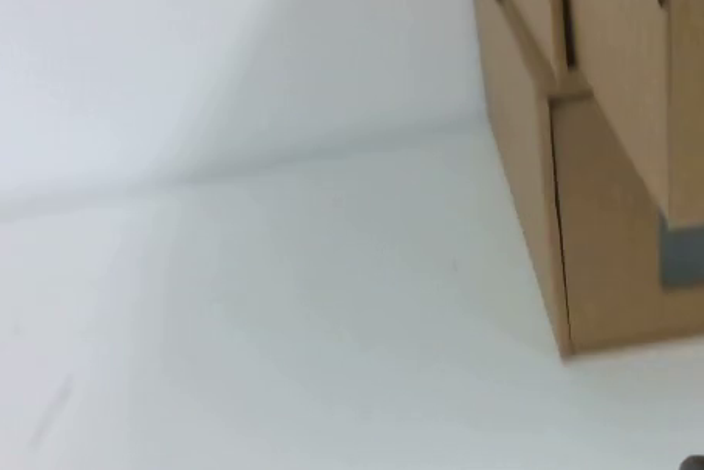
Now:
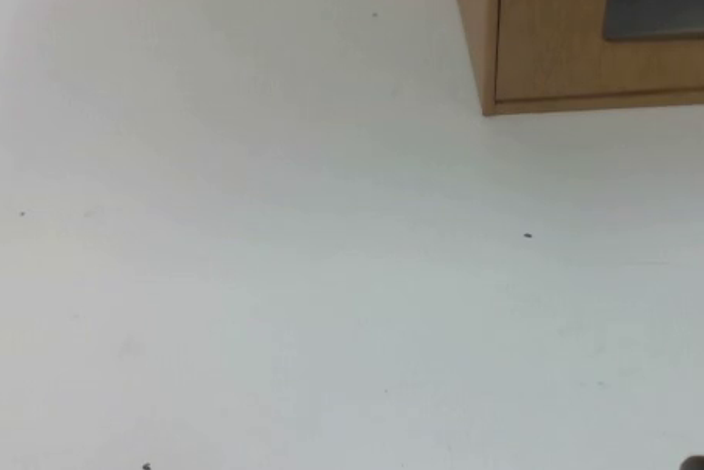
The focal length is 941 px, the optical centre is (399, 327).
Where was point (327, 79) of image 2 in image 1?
[426, 330]
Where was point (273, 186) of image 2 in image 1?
[391, 445]
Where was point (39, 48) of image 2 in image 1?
[176, 325]
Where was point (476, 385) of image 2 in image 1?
out of view
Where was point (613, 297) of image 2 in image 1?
out of view
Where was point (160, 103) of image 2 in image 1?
[284, 369]
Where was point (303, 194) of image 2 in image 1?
[418, 450]
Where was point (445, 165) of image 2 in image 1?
[542, 408]
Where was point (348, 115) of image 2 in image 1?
[448, 365]
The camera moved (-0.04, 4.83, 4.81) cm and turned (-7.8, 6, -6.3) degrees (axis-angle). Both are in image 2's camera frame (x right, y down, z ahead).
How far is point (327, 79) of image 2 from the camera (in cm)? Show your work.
Same point in image 1: (426, 330)
Lens distortion: small
Without the rotation = (426, 330) rotated by (7.8, -6, 6.3) degrees = (334, 199)
Disparity in y = 199 - 79 = 120 px
Pixels from centre = 199 - 327 = -128 px
Depth = (focal length × move down - pixels from centre × move ahead) / disparity = (941 × 4.83 - (-128) × 4.81) / 120 = (4545.03 - (-615.68)) / 120 = 5160.71 / 120 = 43.0 cm
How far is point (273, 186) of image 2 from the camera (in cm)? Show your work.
Same point in image 1: (391, 445)
Lens distortion: small
Without the rotation = (391, 445) rotated by (7.8, -6, 6.3) degrees = (287, 310)
Disparity in y = 310 - 186 = 124 px
Pixels from centre = 310 - 327 = -17 px
Depth = (focal length × move down - pixels from centre × move ahead) / disparity = (941 × 4.83 - (-17) × 4.81) / 124 = (4545.03 - (-81.77)) / 124 = 4626.8 / 124 = 37.3 cm
